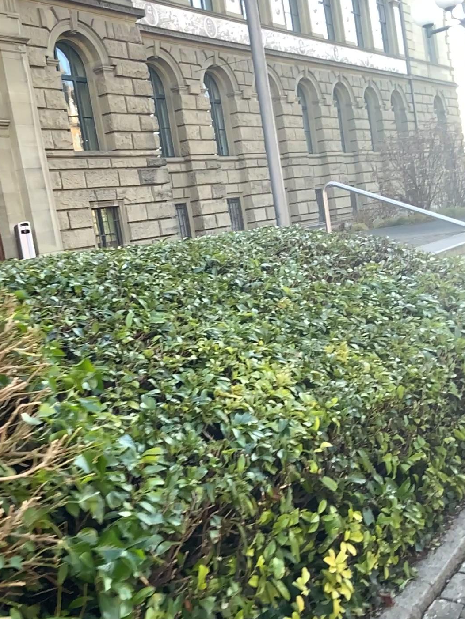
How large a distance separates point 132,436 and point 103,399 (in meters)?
0.28

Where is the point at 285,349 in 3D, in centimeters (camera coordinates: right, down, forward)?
(23, 17, 304)

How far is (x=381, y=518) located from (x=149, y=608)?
1.30 meters

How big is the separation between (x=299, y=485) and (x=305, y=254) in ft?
7.22

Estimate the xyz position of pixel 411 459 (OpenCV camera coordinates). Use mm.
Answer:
(770, 646, 3086)

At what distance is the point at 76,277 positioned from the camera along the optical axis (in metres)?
3.11

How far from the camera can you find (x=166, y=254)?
3825 millimetres

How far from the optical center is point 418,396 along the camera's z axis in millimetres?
3329

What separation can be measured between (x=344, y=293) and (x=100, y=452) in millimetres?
2370

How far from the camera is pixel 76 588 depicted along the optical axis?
196 centimetres

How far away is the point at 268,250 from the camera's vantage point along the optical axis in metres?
4.30

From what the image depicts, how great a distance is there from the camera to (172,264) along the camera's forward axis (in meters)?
3.63

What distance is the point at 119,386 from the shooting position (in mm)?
2407

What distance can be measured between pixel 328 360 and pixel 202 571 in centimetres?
133

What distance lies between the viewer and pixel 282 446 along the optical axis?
2398 millimetres

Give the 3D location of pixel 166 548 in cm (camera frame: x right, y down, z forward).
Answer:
(-19, 68, 200)

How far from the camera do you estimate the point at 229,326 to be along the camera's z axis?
3.04m
